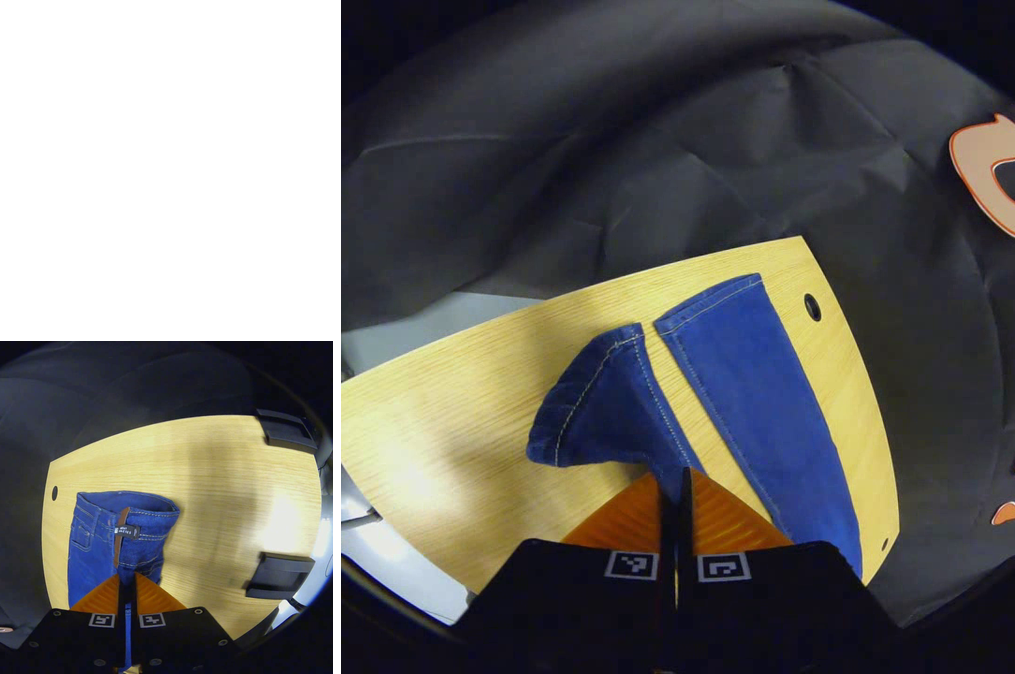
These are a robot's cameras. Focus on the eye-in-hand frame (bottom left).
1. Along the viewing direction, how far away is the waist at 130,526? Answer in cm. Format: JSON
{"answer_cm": 14.8}
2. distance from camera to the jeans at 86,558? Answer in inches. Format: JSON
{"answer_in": 10.1}
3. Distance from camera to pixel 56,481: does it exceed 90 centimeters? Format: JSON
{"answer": false}
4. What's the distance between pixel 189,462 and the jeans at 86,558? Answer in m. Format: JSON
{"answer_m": 0.279}
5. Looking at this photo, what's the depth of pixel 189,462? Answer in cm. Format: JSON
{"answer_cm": 19.4}
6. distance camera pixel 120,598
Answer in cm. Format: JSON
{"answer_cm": 8.8}
